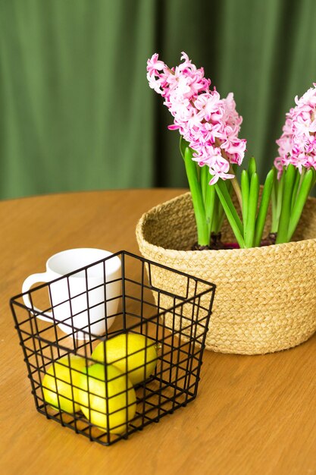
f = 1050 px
**Question:** Identify whichever of the white ceramic mug and the green lemon @ (107, 397) lies farther from the camera.
A: the white ceramic mug
B: the green lemon
**Answer:** A

**Question:** How far does the camera sit from the hyacinth flower spike @ (201, 138)?
A: 521 centimeters
B: 109 centimeters
C: 238 centimeters
D: 1139 centimeters
**Answer:** B

**Question:** How far does pixel (16, 215) lie from the point of view of this shot?
A: 86 centimeters
B: 49 centimeters
C: 149 centimeters
D: 28 centimeters
**Answer:** C

**Question:** How far is the black wire basket @ (123, 353) from where the picture was taken?
A: 102 centimeters
B: 49 centimeters
C: 215 centimeters
**Answer:** A

